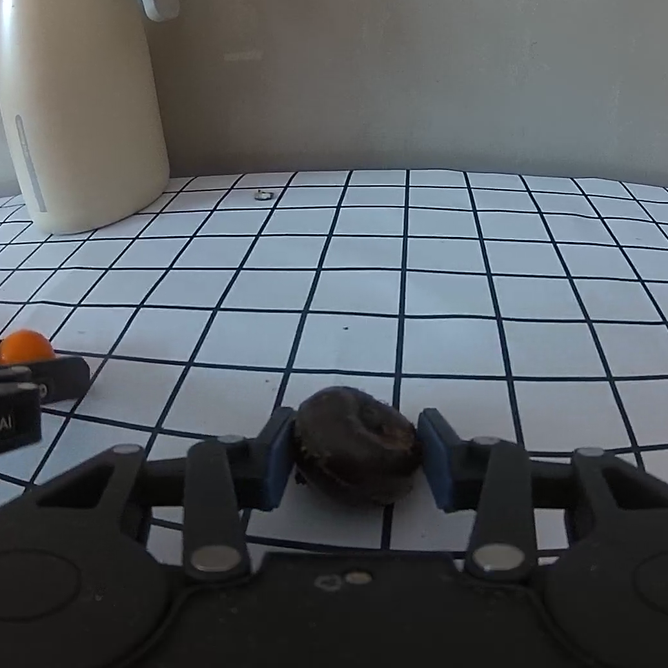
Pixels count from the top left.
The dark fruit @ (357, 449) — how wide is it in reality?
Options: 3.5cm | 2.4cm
3.5cm

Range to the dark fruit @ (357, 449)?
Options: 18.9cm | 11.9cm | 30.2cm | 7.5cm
11.9cm

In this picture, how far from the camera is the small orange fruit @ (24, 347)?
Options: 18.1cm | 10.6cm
18.1cm

